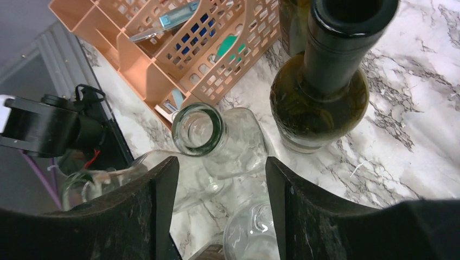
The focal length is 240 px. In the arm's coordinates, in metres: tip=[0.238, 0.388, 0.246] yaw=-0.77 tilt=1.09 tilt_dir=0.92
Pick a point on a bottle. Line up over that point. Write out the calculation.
Bottle: pixel (320, 88)
Going straight down, the gripper lands at: (223, 161)
Error right in the picture ≈ 0.060 m
Error up in the picture ≈ 0.040 m
Picture right, in the arm's axes = (cos(yaw), sin(yaw)) = (cos(-0.77), sin(-0.77)) = (0.718, -0.696)
Picture up, in the arm's axes = (-sin(yaw), cos(yaw)) = (0.696, 0.718)
Move = error right * picture right + error up * picture up = 0.060 * (0.718, -0.696) + 0.040 * (0.696, 0.718) = (0.071, -0.013) m
Target = tip + move = (0.238, 0.388) + (0.071, -0.013) = (0.309, 0.375) m
Distance to move = sqrt(0.071^2 + (-0.013)^2) = 0.072 m
Lined up before the move (within 0.02 m)? 0.072 >= 0.02, so no
